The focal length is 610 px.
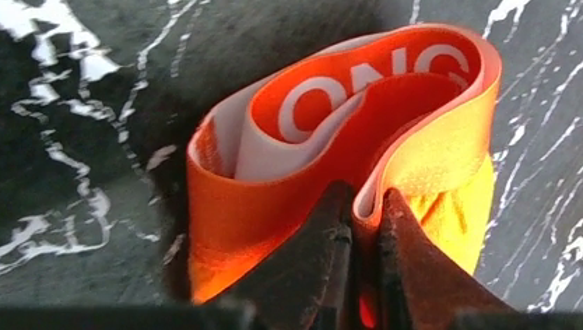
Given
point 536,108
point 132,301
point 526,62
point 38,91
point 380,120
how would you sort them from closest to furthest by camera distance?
point 38,91 < point 380,120 < point 132,301 < point 526,62 < point 536,108

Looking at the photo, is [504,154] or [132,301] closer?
[132,301]

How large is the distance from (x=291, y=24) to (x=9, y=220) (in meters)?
0.072

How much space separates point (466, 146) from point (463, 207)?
0.019 metres

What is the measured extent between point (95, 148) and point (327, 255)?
61 millimetres

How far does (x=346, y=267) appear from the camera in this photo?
93mm

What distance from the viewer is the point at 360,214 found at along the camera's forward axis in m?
0.116

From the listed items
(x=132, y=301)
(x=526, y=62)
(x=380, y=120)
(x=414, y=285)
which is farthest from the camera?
(x=526, y=62)

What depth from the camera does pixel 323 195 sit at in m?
0.128

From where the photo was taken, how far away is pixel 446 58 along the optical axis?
144 millimetres

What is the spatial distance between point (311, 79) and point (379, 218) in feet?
0.153

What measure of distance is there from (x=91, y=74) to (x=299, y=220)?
0.052m

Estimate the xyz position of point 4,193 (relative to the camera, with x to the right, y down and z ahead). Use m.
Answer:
(-0.055, 0.005, 0.126)

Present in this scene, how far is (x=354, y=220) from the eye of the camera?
4.49 inches

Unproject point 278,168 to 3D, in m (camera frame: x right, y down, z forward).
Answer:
(-0.002, 0.001, 0.138)

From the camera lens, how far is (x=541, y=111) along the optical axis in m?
0.240

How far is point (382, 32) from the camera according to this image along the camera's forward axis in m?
0.148

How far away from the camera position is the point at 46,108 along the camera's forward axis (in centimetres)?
12.1

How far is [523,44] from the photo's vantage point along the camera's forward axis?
206 millimetres

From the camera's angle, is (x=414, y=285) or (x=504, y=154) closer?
(x=414, y=285)

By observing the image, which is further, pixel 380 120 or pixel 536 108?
pixel 536 108

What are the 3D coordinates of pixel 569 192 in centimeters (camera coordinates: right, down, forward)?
(14.6, 1.5, 30.3)
